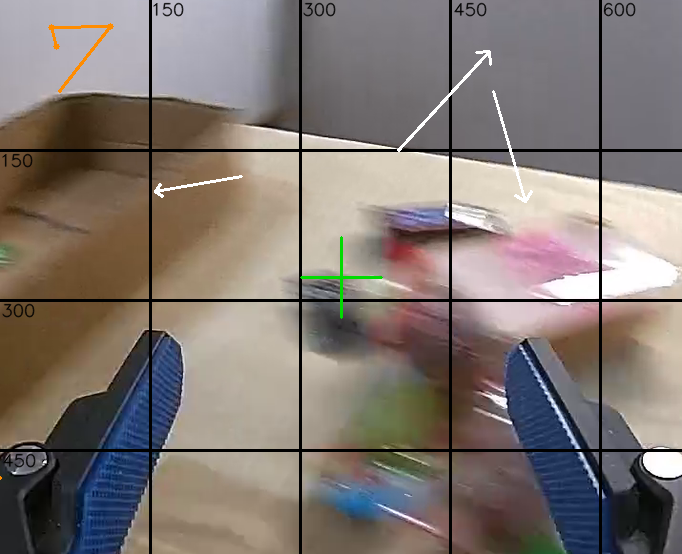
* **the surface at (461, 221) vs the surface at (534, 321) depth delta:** 3.7 in
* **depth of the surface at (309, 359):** 10.5 in
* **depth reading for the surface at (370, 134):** 35.2 in
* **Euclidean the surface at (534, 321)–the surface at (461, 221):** 4.2 in
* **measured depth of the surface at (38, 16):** 16.1 in
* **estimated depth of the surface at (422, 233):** 12.8 in
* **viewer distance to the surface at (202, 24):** 25.0 in
